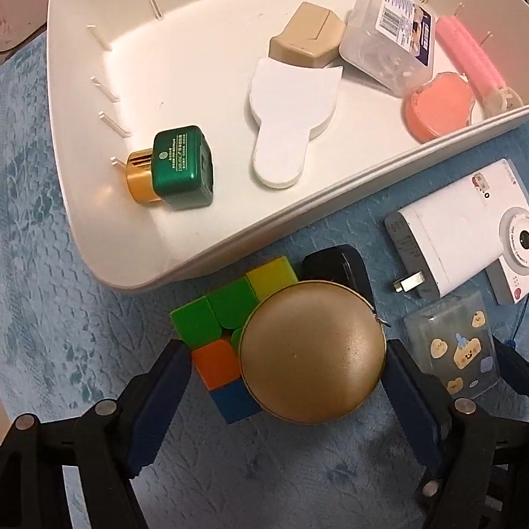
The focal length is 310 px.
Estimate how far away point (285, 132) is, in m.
0.16
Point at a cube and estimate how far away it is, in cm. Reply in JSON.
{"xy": [276, 273], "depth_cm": 12.2}
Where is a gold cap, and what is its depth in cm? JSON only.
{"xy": [312, 345], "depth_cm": 10.2}
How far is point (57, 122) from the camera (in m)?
0.10
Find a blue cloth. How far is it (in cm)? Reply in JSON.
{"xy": [265, 497], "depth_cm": 16.2}
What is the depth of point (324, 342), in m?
0.10
